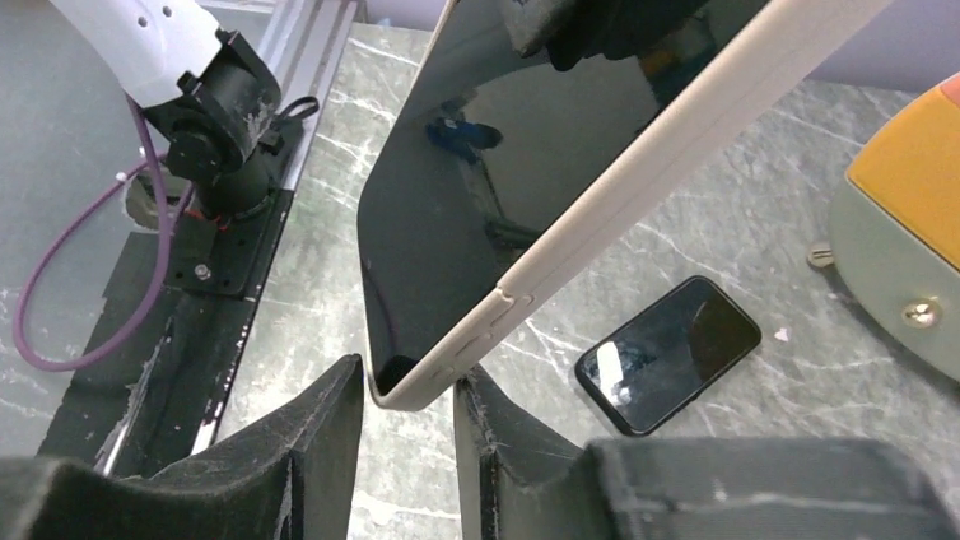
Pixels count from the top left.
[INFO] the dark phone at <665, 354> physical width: 0.075 m
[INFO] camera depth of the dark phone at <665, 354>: 0.433 m
